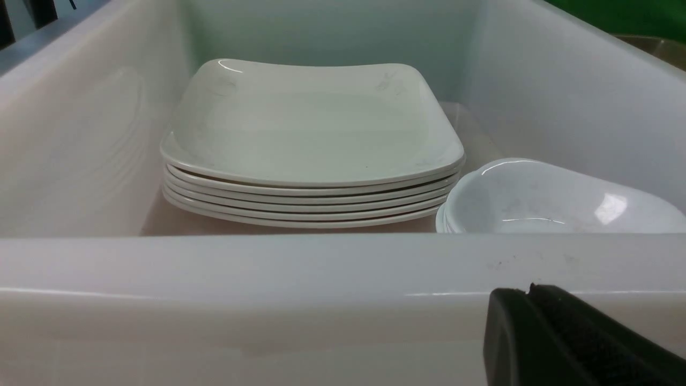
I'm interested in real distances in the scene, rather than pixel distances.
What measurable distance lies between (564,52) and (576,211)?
0.172 meters

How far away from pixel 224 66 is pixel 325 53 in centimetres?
13.0

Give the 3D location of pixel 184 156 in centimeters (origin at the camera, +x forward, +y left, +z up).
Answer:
(36.3, 12.0, 3.2)

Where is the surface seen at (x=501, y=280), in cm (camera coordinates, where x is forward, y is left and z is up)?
(13.5, -4.4, -2.3)

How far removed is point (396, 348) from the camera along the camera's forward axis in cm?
13.8

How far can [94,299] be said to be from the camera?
0.425ft

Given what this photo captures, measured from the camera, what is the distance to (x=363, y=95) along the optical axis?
49.8cm

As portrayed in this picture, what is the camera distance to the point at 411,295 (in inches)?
5.18

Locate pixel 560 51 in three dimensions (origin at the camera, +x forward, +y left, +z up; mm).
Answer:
(406, -179, 123)

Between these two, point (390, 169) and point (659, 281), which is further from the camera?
point (390, 169)

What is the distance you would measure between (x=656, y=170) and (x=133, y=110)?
14.34 inches

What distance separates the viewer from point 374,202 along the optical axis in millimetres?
347

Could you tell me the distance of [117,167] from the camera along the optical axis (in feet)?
1.099

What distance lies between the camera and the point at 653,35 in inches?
23.34

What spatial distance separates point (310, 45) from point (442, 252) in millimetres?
477

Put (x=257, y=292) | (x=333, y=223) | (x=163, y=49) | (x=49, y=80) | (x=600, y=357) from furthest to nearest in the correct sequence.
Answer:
(x=163, y=49)
(x=333, y=223)
(x=49, y=80)
(x=257, y=292)
(x=600, y=357)

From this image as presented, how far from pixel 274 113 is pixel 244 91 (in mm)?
49

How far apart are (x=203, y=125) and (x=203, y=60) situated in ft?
0.575

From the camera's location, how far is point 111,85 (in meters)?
0.334

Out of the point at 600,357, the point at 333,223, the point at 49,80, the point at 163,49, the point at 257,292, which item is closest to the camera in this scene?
the point at 600,357

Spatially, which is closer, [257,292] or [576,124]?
[257,292]

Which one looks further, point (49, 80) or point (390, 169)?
point (390, 169)

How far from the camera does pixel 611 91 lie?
34.5 cm
